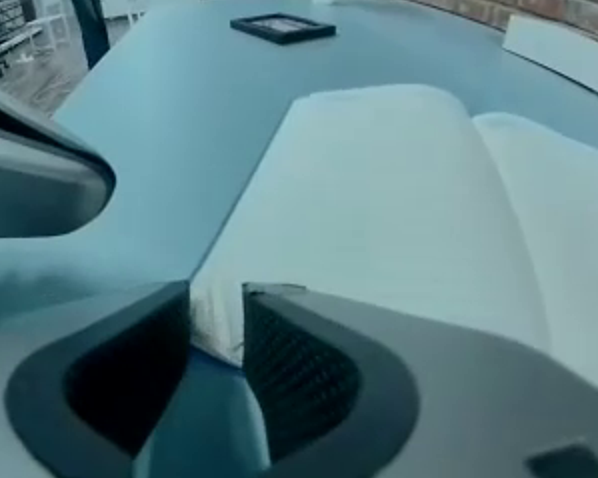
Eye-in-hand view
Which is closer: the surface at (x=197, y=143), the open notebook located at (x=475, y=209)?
The open notebook located at (x=475, y=209) is closer to the camera.
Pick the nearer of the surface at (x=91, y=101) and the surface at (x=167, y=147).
The surface at (x=167, y=147), I think.
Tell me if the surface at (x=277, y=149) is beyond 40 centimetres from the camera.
no
